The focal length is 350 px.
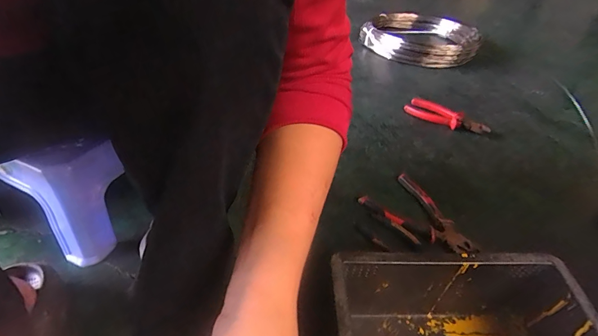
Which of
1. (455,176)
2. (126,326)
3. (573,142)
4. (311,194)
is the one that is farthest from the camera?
(573,142)

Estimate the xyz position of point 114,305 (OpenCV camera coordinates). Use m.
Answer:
(-0.231, 0.173, 0.436)

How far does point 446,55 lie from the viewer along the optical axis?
1031 millimetres

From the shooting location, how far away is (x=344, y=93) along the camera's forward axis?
0.933ft

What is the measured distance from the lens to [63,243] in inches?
18.02

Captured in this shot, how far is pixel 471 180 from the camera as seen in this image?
0.669m

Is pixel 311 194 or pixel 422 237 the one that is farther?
pixel 422 237

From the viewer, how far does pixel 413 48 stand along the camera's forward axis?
105.4 cm

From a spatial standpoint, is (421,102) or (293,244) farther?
(421,102)

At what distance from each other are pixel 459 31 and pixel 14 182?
4.017 ft

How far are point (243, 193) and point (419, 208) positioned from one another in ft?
1.345

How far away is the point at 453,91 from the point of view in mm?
903

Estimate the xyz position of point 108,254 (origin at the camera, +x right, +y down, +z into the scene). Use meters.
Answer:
(-0.268, 0.122, 0.487)

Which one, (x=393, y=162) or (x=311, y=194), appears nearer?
(x=311, y=194)

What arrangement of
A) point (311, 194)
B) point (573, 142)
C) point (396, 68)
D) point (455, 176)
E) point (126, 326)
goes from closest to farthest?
point (311, 194) < point (126, 326) < point (455, 176) < point (573, 142) < point (396, 68)

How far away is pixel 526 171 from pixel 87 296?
779 millimetres

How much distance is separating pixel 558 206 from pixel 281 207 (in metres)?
0.665

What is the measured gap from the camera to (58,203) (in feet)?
1.361

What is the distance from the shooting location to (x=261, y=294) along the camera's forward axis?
0.187m

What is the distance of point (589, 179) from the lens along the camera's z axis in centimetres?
69.9

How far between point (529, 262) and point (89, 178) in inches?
20.10

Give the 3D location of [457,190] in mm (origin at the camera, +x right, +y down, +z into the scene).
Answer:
(298, 43, 654)

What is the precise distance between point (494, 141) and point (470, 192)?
178 millimetres
